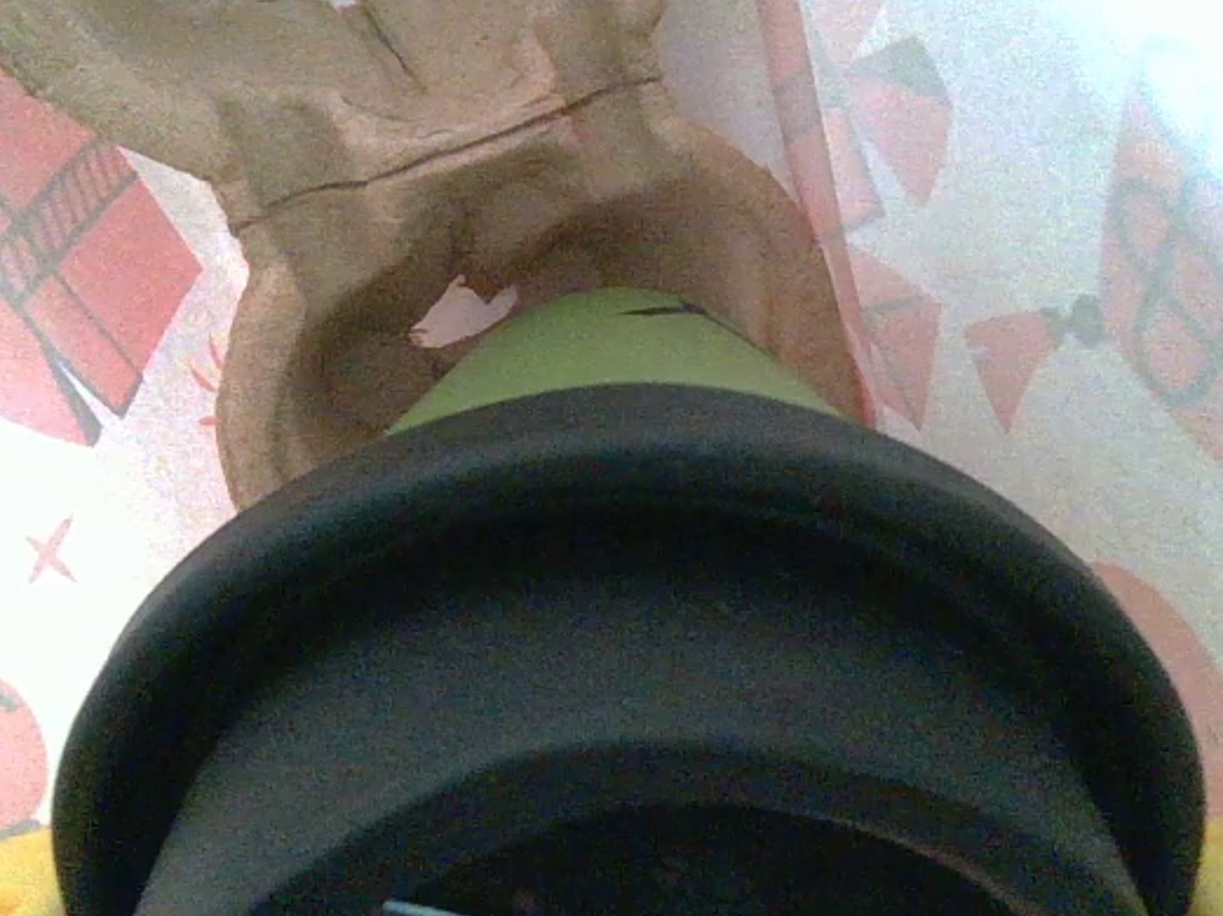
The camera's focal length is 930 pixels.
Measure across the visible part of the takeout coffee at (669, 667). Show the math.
Actual span ≈ 7.4 cm
Edges: (106, 667), (1158, 667)
Apparent span = 1158 − 106 = 1052 px
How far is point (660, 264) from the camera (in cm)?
14.9
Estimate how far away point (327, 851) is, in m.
0.050
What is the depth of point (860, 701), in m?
0.054
